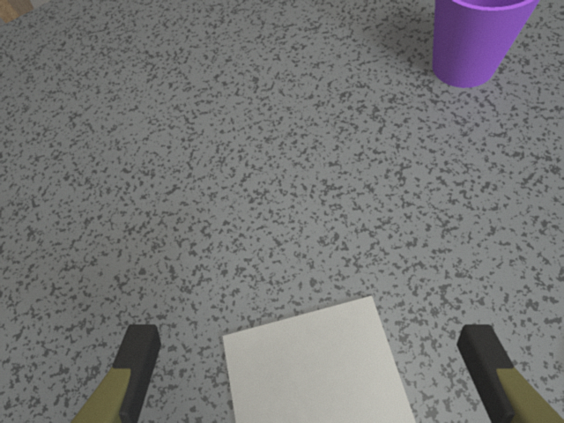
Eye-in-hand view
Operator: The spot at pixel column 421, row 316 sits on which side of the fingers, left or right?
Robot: right
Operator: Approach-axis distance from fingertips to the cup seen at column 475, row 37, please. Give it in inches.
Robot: 8.0 inches
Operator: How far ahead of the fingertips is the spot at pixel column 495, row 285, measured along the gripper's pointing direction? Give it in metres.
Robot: 0.096 metres
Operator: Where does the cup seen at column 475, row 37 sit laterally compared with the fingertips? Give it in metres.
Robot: right 0.123 metres
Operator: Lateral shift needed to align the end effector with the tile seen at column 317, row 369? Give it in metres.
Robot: right 0.012 metres
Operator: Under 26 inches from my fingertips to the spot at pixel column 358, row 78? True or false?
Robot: true
